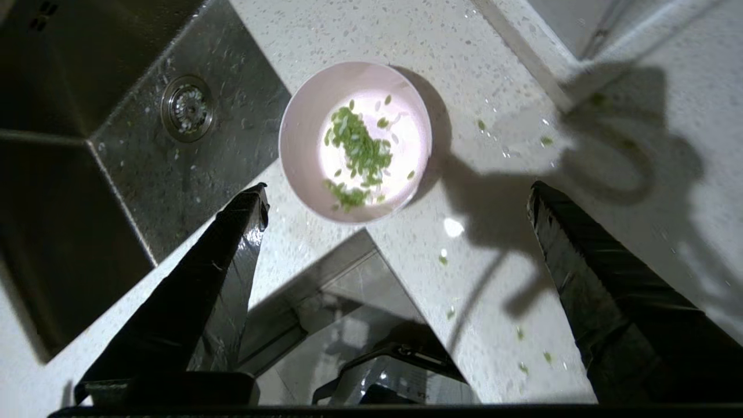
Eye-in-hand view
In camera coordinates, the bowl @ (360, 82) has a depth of 28 centimetres.
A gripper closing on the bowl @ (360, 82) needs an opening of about 12 centimetres.
